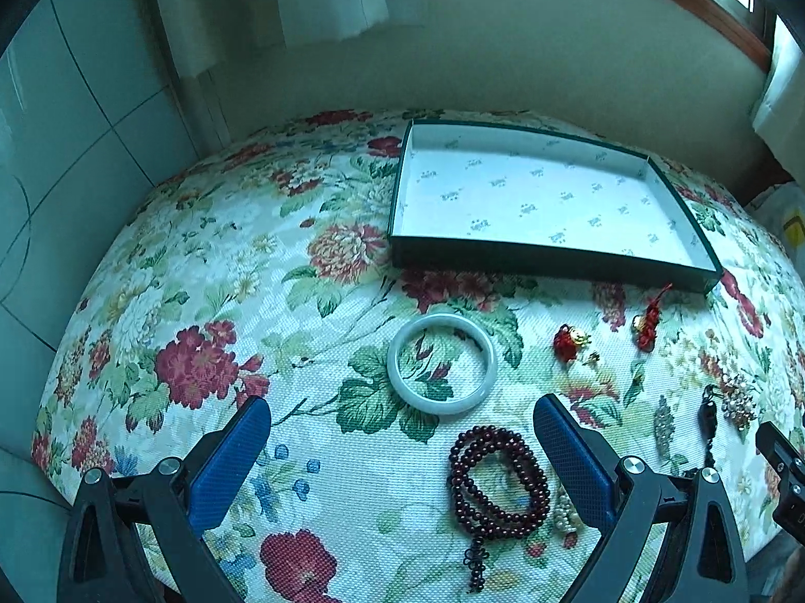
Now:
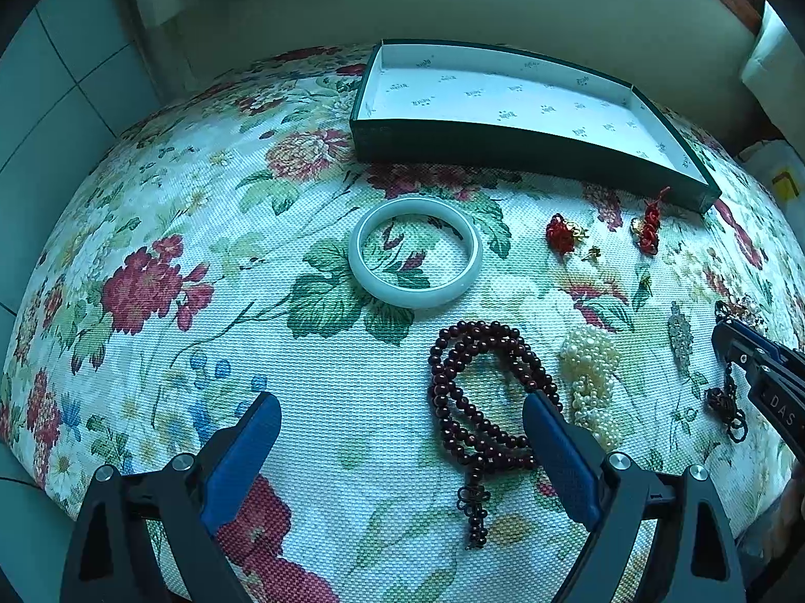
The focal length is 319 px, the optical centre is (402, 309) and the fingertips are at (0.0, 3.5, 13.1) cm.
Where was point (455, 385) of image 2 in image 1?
[468, 476]
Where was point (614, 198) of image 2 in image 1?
[620, 294]
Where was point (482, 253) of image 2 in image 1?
[497, 365]
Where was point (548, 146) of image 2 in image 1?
[562, 257]
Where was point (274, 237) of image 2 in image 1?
[322, 339]
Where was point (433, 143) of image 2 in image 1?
[462, 255]
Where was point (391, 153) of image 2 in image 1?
[424, 262]
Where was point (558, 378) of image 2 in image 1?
[549, 471]
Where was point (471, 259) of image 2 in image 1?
[487, 372]
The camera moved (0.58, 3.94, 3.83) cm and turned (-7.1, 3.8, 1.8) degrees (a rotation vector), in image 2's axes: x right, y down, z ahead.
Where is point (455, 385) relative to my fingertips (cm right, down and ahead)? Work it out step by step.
Match in image 1: (468, 476)
Lens distortion: too large to triangulate
Estimated depth: about 13.1 cm
Right of the camera = (x - centre x) * depth / focal length = (455 - 402) * 13.1 / 319 = 2.2 cm
Down from the camera = (y - centre y) * depth / focal length = (385 - 309) * 13.1 / 319 = 3.1 cm
From the fingertips = (right, down, depth) - fingertips = (2.2, 3.1, 13.1) - (0.0, 3.5, 13.1) = (2.2, -0.4, 0.0) cm
Between the fingers? maybe
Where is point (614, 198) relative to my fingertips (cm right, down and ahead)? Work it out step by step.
Match in image 1: (620, 294)
Lens distortion: too large to triangulate
Estimated depth: about 19.4 cm
Right of the camera: about 16.3 cm
Down from the camera: about -8.6 cm
From the fingertips = (right, down, depth) - fingertips = (16.3, -8.6, 19.4) - (0.0, 3.5, 13.1) = (16.3, -12.1, 6.3) cm
Between the fingers? no
